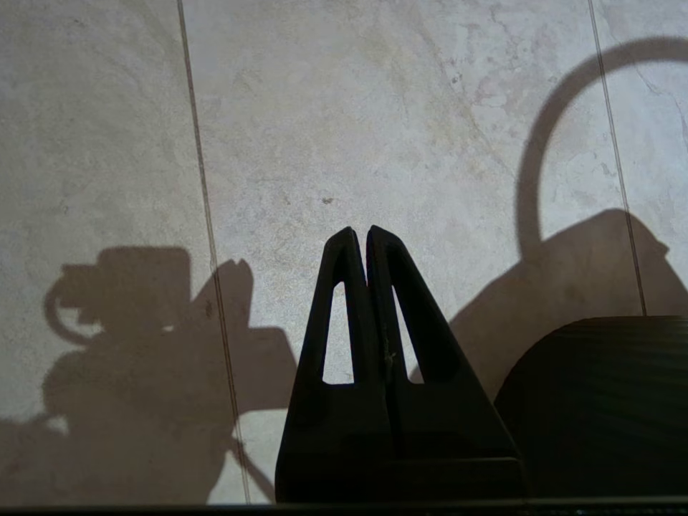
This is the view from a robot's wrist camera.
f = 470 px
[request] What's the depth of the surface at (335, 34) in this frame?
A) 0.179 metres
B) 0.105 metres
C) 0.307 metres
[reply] C
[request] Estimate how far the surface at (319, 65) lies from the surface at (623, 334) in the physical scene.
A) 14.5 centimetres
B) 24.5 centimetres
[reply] B
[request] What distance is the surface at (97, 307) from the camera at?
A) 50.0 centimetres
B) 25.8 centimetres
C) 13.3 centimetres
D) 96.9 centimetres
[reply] B
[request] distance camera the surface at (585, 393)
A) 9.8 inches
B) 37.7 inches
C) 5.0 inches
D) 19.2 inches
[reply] A
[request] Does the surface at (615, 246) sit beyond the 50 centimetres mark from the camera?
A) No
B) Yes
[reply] A
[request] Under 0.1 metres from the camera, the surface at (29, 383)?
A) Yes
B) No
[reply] B
